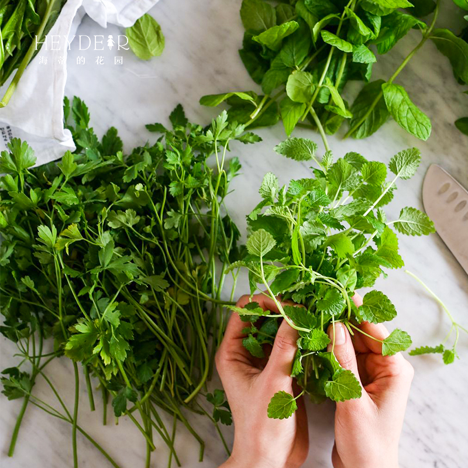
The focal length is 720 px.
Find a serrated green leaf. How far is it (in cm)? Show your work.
Pixel: (406, 111)
Opposite edges: (384, 83), (427, 137)
Size in the image = √((427 - 384)² + (137 - 83)²) = 69 px
Physical size ≈ 6.6 cm
Distance from the camera = focal length × physical size / size in the image = 720 × 6.6 / 69 = 68.9 cm
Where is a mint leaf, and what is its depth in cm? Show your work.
Pixel: (364, 107)
Opposite edges: (362, 137), (377, 79)
Size in the image = √((377 - 362)² + (137 - 79)²) = 60 px
Physical size ≈ 6.0 cm
Distance from the camera = focal length × physical size / size in the image = 720 × 6.0 / 60 = 72.0 cm
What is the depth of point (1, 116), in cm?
70.7
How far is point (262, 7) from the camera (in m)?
0.71
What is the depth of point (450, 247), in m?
0.72
